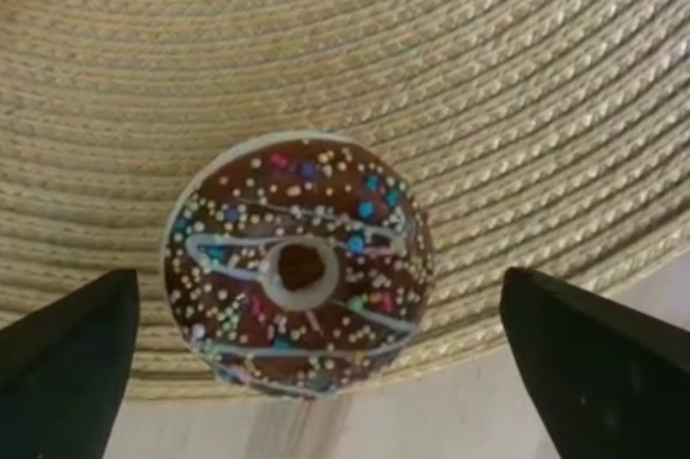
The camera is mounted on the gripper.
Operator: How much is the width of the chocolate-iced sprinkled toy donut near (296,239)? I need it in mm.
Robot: 45 millimetres
